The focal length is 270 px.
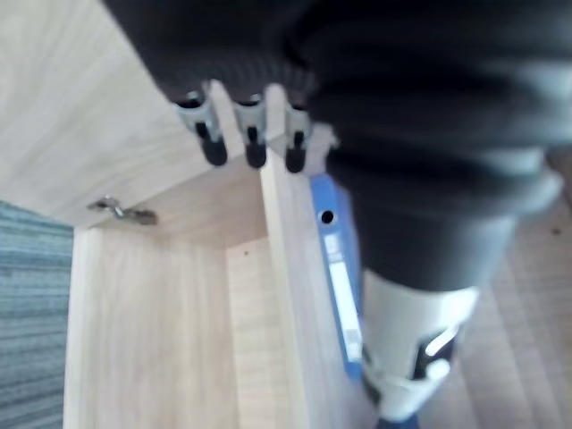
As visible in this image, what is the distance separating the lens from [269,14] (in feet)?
0.155

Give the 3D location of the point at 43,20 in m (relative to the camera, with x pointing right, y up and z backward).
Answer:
(-0.183, 0.147, -0.194)

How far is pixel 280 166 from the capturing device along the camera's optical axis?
35.4 cm

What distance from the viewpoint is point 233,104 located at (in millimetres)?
98

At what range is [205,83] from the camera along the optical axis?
0.074 meters

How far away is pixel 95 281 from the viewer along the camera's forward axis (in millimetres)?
482

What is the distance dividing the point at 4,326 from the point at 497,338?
80.9 cm

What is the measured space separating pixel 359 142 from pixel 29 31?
0.937 ft

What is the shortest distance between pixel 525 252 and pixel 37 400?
0.850m

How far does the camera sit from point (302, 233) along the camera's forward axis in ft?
1.193

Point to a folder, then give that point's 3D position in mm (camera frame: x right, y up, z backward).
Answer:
(335, 269), at (64, -73, -401)

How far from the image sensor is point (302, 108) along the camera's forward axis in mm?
91

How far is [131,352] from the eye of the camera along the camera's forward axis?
502 millimetres

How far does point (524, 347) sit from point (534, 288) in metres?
0.102

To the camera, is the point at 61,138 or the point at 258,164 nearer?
the point at 258,164

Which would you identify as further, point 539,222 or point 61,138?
point 539,222

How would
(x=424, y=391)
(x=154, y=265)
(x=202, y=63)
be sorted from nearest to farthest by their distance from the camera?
(x=202, y=63) → (x=424, y=391) → (x=154, y=265)

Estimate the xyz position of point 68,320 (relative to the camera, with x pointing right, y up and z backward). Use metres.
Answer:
(-0.401, -0.179, -0.481)
